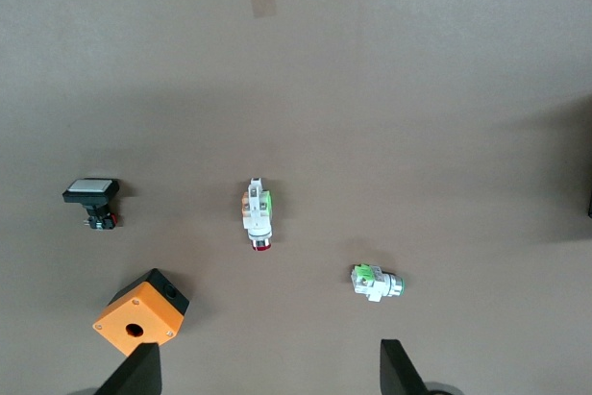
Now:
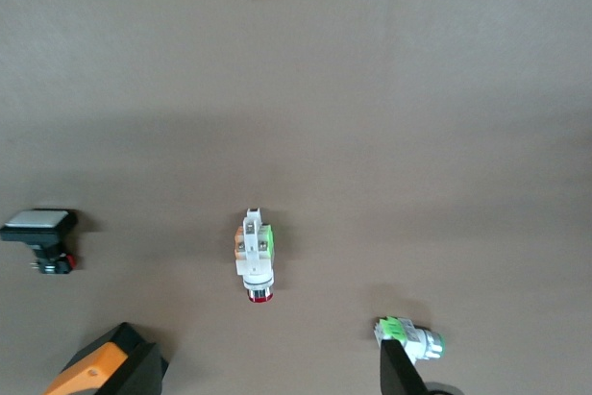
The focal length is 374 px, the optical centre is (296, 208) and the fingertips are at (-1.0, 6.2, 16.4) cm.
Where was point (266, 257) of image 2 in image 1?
[265, 215]
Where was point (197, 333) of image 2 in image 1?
[211, 276]
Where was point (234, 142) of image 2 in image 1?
[241, 126]
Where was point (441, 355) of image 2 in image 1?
[401, 293]
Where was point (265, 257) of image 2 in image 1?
[265, 214]
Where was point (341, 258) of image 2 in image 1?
[324, 217]
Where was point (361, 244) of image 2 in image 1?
[340, 206]
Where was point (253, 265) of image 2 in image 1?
[256, 221]
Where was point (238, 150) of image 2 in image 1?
[244, 132]
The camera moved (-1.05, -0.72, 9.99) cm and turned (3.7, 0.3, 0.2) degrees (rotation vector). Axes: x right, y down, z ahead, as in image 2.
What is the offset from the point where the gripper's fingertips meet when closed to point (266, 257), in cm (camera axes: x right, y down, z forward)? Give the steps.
Match in image 1: (265, 215)
Lens distortion: small
With the camera's turn undone = (265, 215) rotated by (-3.7, -0.3, -0.2) degrees = (263, 239)
Disparity in y = 239 - 257 = -18 px
Pixels from centre = 239 - 208 = 31 px
Depth = (focal length × move down - pixels from centre × move ahead) / disparity = (374 × (-0.72) - 31 × 9.99) / (-18) = (-269.28 - 309.69) / (-18) = -578.97 / (-18) = 32.2 cm
Right of the camera = (x - centre x) × depth / focal length = (266 - 296) × 32.2 / 374 = -2.6 cm
Down from the camera = (y - centre y) × depth / focal length = (257 - 208) × 32.2 / 374 = 4.2 cm
From the fingertips = (right, down, depth) - fingertips = (-2.6, 4.2, 32.2) - (-1.0, 6.2, 16.4) = (-1.6, -2.0, 15.8) cm
Would the fingertips close on that exact spot? no
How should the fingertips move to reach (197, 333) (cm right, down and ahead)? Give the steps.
Match in image 1: (211, 276)
Lens distortion: small
With the camera's turn undone = (211, 276) rotated by (-3.7, -0.3, -0.2) degrees = (208, 302)
Disparity in y = 302 - 333 = -31 px
Pixels from centre = 302 - 208 = 94 px
Depth = (focal length × move down - pixels from centre × move ahead) / disparity = (374 × (-0.72) - 94 × 9.99) / (-31) = (-269.28 - 939.06) / (-31) = -1208.34 / (-31) = 39.0 cm
Right of the camera = (x - centre x) × depth / focal length = (197 - 296) × 39.0 / 374 = -10.3 cm
Down from the camera = (y - centre y) × depth / focal length = (333 - 208) × 39.0 / 374 = 13.0 cm
From the fingertips = (right, down, depth) - fingertips = (-10.3, 13.0, 39.0) - (-1.0, 6.2, 16.4) = (-9.3, 6.8, 22.6) cm
Would the fingertips close on that exact spot? no
